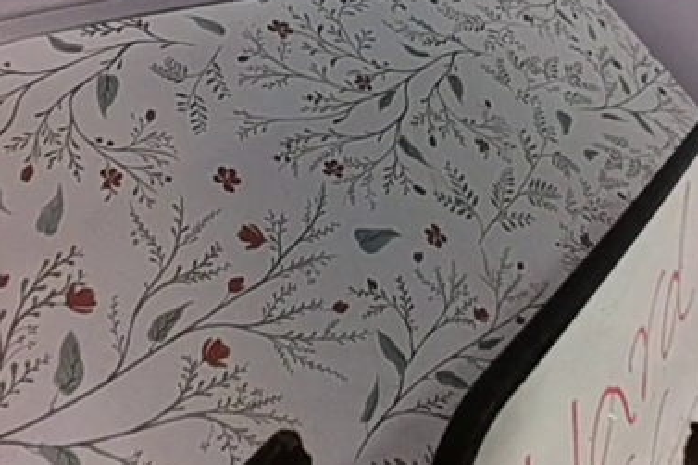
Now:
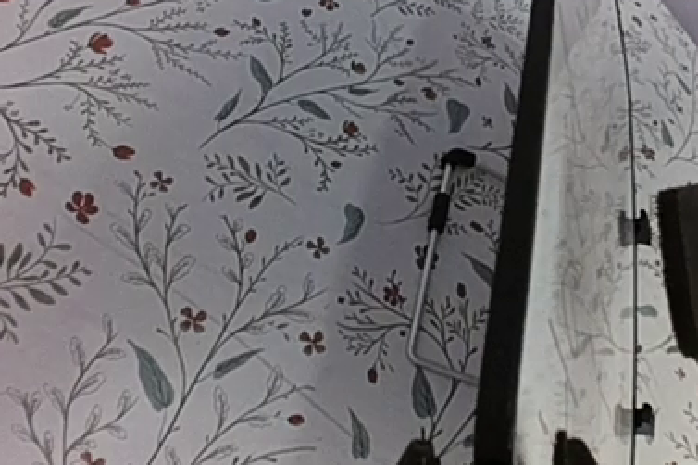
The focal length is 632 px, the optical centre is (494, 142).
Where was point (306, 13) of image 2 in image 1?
[418, 258]
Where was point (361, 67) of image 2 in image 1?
[484, 313]
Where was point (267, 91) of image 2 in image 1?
[404, 372]
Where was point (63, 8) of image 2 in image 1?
[160, 311]
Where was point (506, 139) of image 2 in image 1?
hidden
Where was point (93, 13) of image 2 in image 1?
[196, 313]
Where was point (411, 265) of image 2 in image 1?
out of view
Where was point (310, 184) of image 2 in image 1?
out of view
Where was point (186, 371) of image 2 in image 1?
out of view
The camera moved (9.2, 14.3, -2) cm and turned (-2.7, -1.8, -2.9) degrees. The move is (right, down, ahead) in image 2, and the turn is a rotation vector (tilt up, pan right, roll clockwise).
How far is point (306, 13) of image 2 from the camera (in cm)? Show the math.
Match in image 1: (418, 258)
Lens distortion: too large to triangulate
Depth ≈ 42.1 cm
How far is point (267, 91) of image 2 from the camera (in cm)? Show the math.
Match in image 1: (404, 372)
Lens distortion: too large to triangulate
Depth ≈ 36.8 cm
